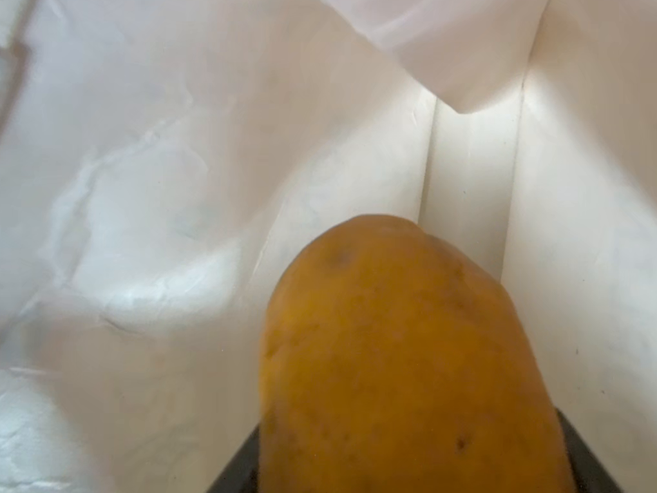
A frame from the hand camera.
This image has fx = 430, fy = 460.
**The yellow-orange fruit at (x=410, y=403) is how far from the camera? Reply in plain English. Answer "NOT_FOUND" if you can't see it.**
Roughly 2.8 inches from the viewpoint.

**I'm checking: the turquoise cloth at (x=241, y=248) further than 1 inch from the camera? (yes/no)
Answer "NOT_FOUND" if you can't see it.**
NOT_FOUND

